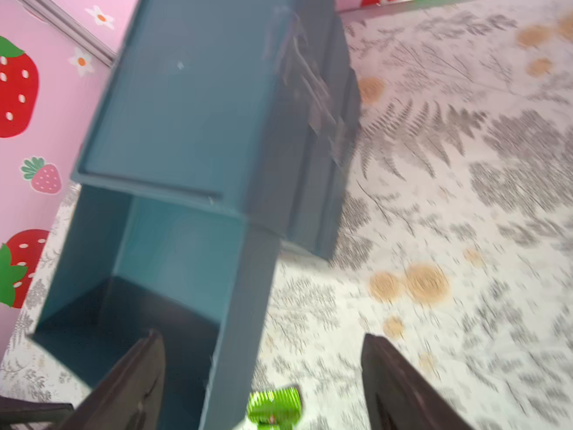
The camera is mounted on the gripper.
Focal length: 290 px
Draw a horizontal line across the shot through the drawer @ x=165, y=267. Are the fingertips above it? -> no
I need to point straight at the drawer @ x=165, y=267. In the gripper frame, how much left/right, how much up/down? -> left by 3.5 inches; down by 3.6 inches
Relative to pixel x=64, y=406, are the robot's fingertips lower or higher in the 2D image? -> higher
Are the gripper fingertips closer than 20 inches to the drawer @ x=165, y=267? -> yes
